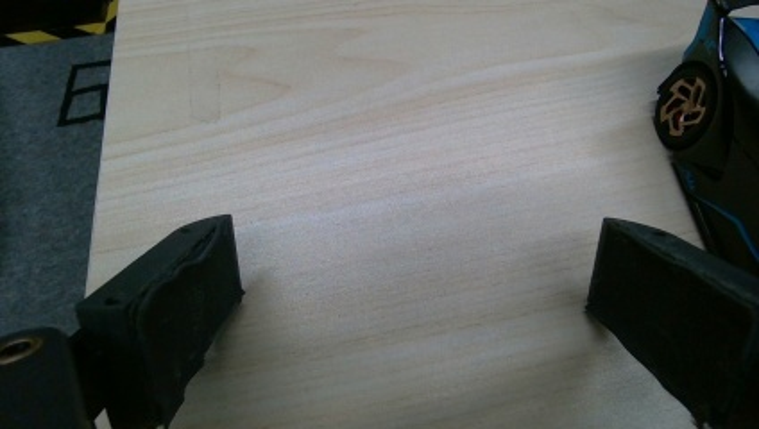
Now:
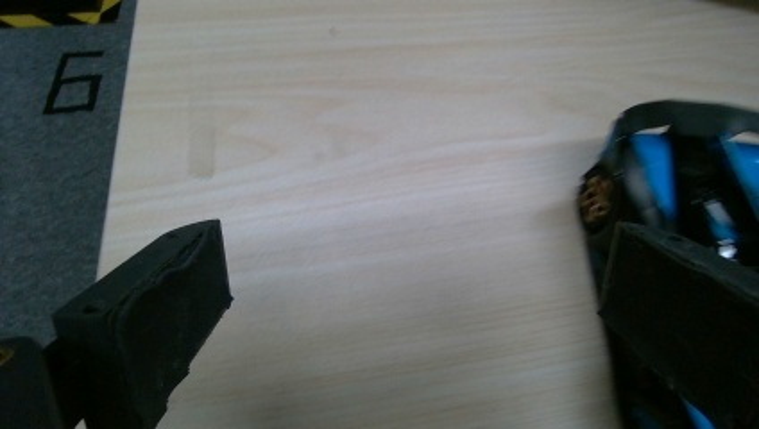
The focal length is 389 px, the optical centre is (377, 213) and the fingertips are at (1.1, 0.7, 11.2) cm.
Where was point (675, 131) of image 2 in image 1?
out of view
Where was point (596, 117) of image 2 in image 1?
[663, 26]
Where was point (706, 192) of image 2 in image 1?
out of view
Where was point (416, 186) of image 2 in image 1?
[458, 114]
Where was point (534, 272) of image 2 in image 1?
[612, 201]
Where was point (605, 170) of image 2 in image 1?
[699, 65]
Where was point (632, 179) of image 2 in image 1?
[737, 67]
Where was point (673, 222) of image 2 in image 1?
out of view
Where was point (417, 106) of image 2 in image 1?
[449, 30]
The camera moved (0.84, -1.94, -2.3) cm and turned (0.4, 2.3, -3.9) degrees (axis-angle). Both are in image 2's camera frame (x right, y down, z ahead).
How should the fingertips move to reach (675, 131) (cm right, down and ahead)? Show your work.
Same point in image 1: out of view, so can't triangulate
Depth by eye: about 13.0 cm
Right of the camera: about 10.1 cm
Down from the camera: about -2.8 cm
Offset = (right, down, depth) - fingertips = (10.1, -2.8, 13.0) - (1.1, 0.7, 11.2) = (9.0, -3.5, 1.8) cm
Between the fingers? no
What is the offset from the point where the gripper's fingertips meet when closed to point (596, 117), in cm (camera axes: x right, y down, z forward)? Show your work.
Same point in image 1: (663, 26)
Lens distortion: small
Corrected for the turn = (663, 26) rotated by (-0.4, -2.3, 3.9) degrees = (650, 53)
Disparity in y = 53 - 117 = -64 px
Pixels from centre = 53 - 213 = -160 px
Depth = (focal length * move down - pixels from centre * move ahead) / disparity = (389 * (-1.94) - (-160) * (-2.3)) / (-64) = (-754.66 - 368) / (-64) = -1122.66 / (-64) = 17.5 cm
Right of the camera: about 10.0 cm
Down from the camera: about -4.4 cm
Offset = (right, down, depth) - fingertips = (10.0, -4.4, 17.5) - (1.1, 0.7, 11.2) = (8.9, -5.1, 6.3) cm
Between the fingers? no
